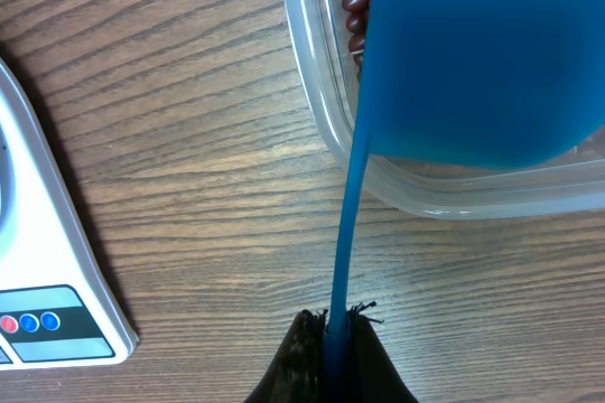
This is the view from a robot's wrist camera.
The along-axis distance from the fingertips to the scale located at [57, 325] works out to 8 centimeters.
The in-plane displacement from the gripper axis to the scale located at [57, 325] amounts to 16 centimeters to the left and 8 centimeters down.
